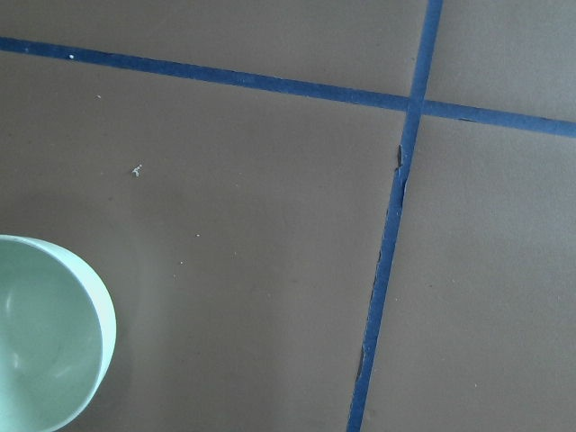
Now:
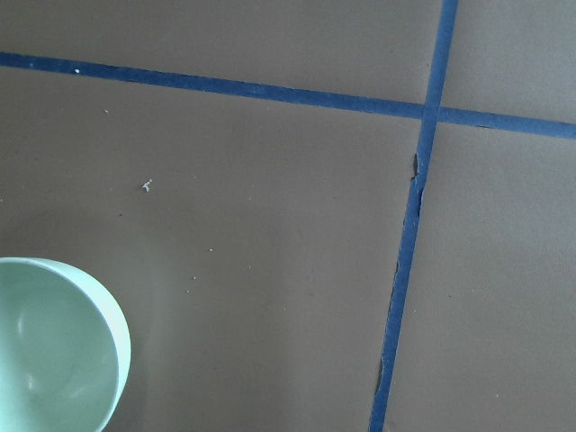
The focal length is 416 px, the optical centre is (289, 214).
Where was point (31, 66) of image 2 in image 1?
[25, 50]
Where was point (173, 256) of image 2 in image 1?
[160, 241]
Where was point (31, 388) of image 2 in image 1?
[16, 367]
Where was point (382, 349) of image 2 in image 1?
[364, 337]
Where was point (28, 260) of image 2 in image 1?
[17, 238]
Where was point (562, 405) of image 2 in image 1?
[538, 396]
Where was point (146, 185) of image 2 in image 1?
[136, 170]
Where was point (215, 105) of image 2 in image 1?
[205, 93]
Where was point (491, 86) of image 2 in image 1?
[475, 81]
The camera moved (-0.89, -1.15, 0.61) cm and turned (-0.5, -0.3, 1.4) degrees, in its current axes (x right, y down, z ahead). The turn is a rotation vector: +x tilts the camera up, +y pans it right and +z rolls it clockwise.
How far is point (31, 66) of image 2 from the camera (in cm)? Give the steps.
Match in image 1: (25, 50)
Lens distortion: small
Without the rotation = (25, 50) rotated by (0.5, 0.3, -1.4) degrees = (23, 53)
Shift in y = 53 − 66 = -13 px
Pixels from centre = 53 − 214 = -161 px
Depth = (focal length × move down − pixels from centre × move ahead) / shift = (416 × (-1.15) − (-161) × 0.61) / (-13) = (-478.4 − (-98.21)) / (-13) = -380.19 / (-13) = 29.2 cm
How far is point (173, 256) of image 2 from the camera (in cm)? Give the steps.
Match in image 1: (160, 241)
Lens distortion: small
Without the rotation = (160, 241) rotated by (0.5, 0.3, -1.4) degrees = (163, 240)
Shift in y = 240 − 256 = -16 px
Pixels from centre = 240 − 214 = 26 px
Depth = (focal length × move down − pixels from centre × move ahead) / shift = (416 × (-1.15) − 26 × 0.61) / (-16) = (-478.4 − 15.86) / (-16) = -494.26 / (-16) = 30.9 cm
